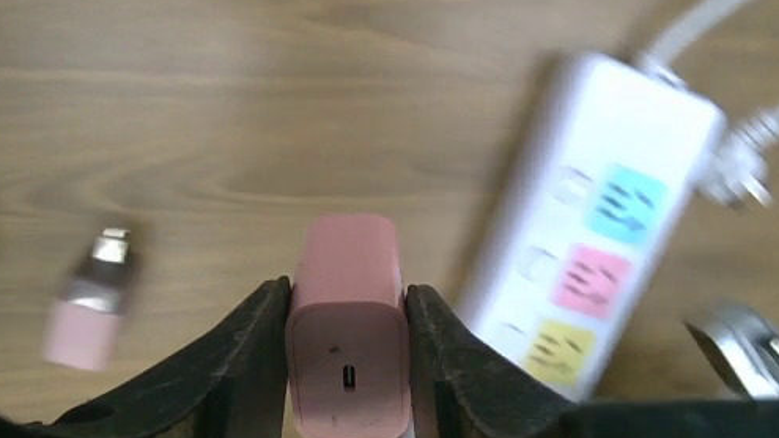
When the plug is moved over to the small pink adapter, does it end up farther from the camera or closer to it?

farther

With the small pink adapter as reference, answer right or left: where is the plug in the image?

right

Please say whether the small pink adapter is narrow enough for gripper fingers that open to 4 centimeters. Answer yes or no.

yes

